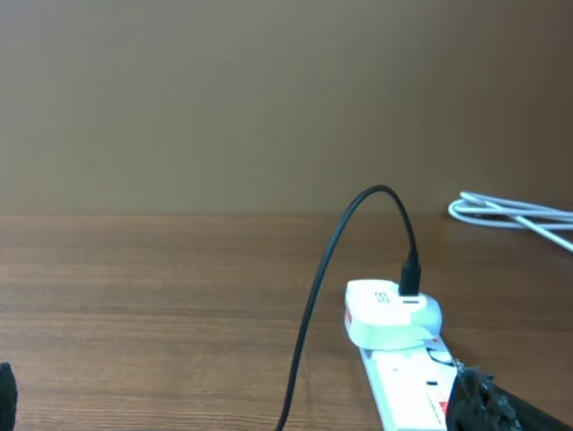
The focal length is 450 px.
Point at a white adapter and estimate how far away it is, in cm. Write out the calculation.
Location: (392, 320)
Edges: (372, 387), (454, 366)
Span in pixels = sqrt((454 - 372)**2 + (387 - 366)**2) = 85 px
Physical span ~ 6.3 cm
Depth = focal length * physical span / span in pixels = 450 * 6.3 / 85 = 33.4 cm
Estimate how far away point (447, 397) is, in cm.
29.7
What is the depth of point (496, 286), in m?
0.466
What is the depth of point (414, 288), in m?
0.351
